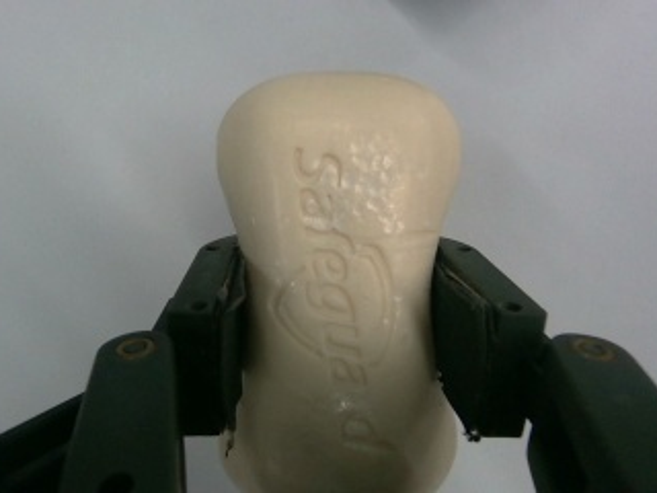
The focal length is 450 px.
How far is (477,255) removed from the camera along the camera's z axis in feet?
0.305

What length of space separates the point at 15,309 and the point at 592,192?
0.227 m

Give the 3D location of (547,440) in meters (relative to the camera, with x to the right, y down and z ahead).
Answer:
(0.032, 0.028, 0.067)

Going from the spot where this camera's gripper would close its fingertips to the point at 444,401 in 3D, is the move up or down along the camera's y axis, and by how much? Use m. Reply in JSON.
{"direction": "down", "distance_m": 0.024}

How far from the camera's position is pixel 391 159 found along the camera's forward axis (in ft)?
0.264

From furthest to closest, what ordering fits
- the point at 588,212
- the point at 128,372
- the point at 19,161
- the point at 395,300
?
the point at 588,212 > the point at 19,161 > the point at 395,300 > the point at 128,372

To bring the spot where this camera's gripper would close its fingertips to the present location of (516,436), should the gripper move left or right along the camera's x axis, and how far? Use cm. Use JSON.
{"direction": "right", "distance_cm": 3.0}

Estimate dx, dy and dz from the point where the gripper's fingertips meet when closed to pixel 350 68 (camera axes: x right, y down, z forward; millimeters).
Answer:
(8, -76, 63)

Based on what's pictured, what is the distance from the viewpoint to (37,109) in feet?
0.531

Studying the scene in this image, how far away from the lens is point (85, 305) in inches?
6.29

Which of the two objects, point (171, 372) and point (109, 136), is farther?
point (109, 136)

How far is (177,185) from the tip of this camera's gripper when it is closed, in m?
0.084

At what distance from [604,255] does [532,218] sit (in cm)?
3.2

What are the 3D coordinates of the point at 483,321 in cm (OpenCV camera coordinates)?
(2.5, 1.2, 7.3)

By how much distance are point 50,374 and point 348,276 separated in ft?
0.452

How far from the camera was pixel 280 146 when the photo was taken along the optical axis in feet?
0.255

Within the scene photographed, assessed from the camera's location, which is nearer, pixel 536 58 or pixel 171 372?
pixel 171 372

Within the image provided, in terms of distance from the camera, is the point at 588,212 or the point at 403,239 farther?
the point at 588,212

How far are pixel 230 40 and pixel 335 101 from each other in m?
0.113

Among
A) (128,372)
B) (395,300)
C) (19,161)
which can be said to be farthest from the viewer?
(19,161)

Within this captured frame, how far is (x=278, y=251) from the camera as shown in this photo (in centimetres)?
7.8

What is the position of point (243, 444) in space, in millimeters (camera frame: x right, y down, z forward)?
(-17, 39, 86)

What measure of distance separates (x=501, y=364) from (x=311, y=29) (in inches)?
5.93

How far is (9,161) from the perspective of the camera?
16.0 centimetres

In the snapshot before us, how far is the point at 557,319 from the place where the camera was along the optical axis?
0.179 m

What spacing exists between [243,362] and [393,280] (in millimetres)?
33

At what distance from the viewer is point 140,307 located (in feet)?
0.531
